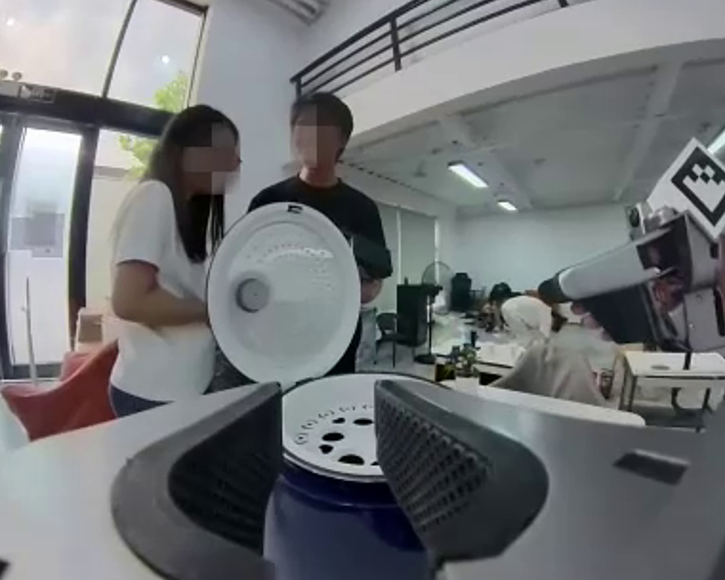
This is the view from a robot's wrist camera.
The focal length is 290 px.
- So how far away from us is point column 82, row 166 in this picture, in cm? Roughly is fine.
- ~176 centimeters
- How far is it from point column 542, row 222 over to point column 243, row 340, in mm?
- ~6948 millimeters
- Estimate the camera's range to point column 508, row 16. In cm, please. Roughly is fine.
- ~162 centimeters
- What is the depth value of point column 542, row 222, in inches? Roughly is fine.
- ~227 inches
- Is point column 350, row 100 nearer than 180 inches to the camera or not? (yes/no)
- Yes
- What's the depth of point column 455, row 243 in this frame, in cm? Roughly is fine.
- ~719 centimeters
